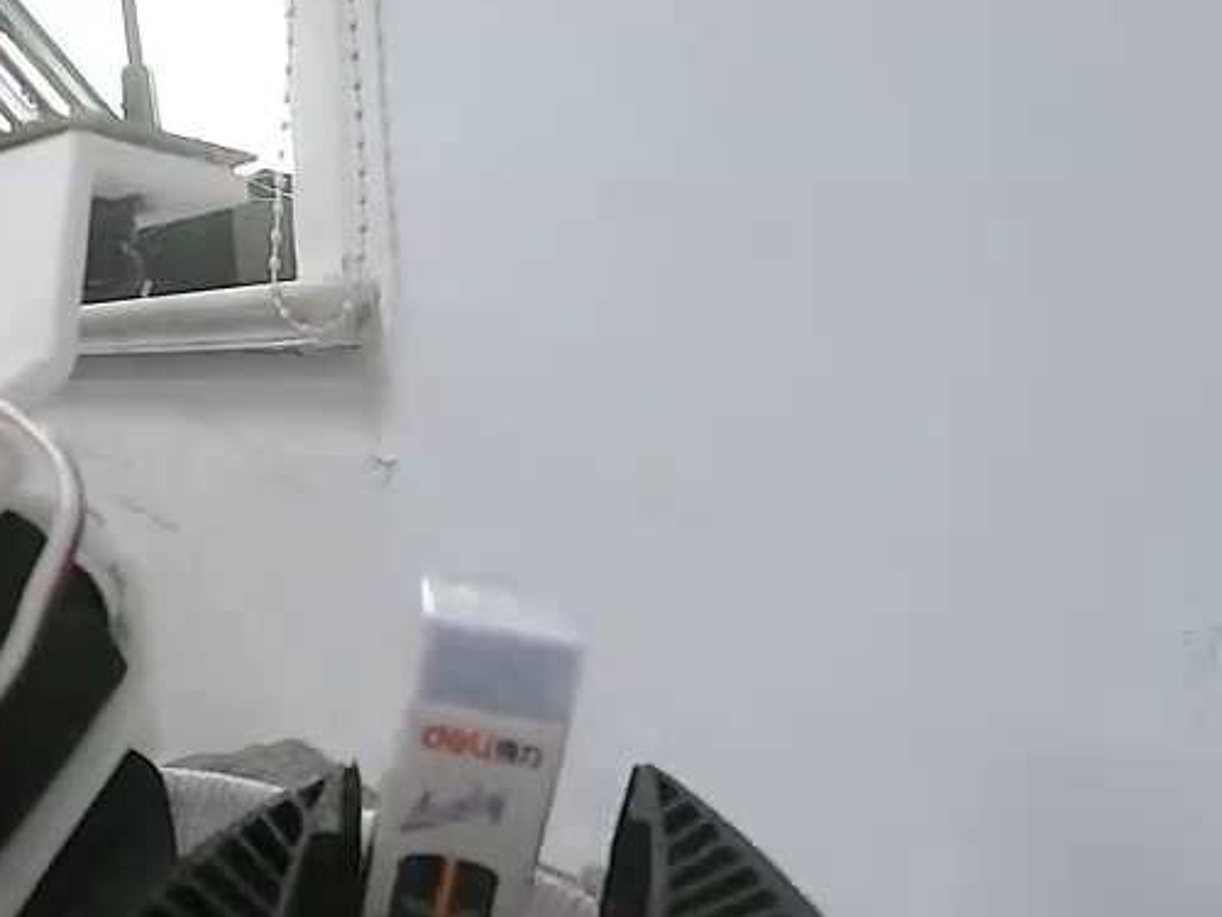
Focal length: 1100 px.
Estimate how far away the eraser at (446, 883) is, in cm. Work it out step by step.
Actual size ≈ 1.7 cm
Endpoints: (369, 867), (525, 900)
Apparent size = √((525 − 369)² + (900 − 867)²) = 159 px
Depth = focal length × actual size ÷ apparent size = 1100 × 1.7 ÷ 159 = 11.8 cm
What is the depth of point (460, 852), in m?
0.12
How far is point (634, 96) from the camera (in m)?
0.42
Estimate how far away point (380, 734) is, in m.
0.60
